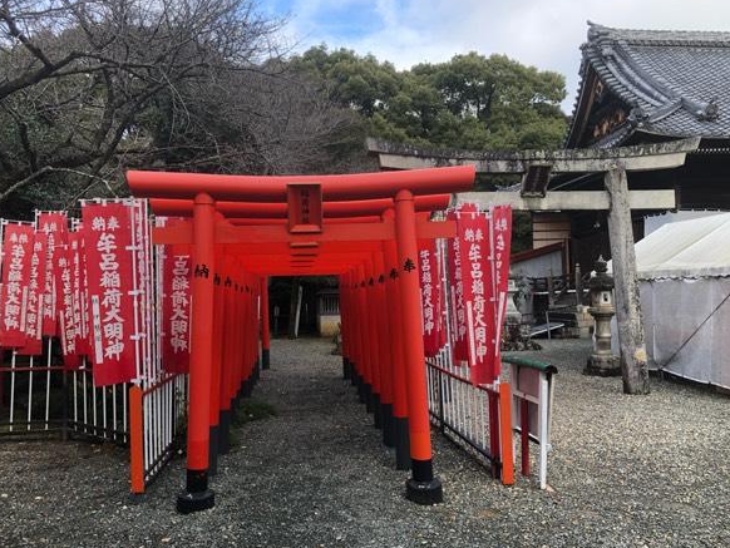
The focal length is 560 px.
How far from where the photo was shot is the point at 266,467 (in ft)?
18.2

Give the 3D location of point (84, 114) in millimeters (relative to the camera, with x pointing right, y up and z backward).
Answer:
(-4916, 2791, -9968)

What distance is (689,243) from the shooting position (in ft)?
34.5

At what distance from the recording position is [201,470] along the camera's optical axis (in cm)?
440

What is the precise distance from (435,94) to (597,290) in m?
19.3

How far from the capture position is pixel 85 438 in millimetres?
6646

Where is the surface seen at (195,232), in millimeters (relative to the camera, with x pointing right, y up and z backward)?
(-1336, 324, -4444)

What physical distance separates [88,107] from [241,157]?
255 centimetres

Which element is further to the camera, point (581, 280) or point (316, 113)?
point (581, 280)

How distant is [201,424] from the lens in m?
4.36

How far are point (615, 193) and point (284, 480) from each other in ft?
21.0

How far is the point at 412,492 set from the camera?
4.46 metres

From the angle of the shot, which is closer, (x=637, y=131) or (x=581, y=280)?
(x=637, y=131)

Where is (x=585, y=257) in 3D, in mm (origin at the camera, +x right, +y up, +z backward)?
(6657, 491, -16983)

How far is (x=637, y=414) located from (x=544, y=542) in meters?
4.39

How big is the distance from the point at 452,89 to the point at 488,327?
2756 centimetres

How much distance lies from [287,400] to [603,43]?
46.5 feet

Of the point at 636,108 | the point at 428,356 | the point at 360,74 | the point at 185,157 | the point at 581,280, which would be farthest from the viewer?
the point at 360,74

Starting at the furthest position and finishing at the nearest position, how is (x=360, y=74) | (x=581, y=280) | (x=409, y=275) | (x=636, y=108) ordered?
(x=360, y=74)
(x=581, y=280)
(x=636, y=108)
(x=409, y=275)

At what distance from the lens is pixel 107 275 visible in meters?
4.93

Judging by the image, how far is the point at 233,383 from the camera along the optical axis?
23.7 ft

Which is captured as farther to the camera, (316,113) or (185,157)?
(316,113)

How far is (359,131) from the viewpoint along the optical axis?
19.9m
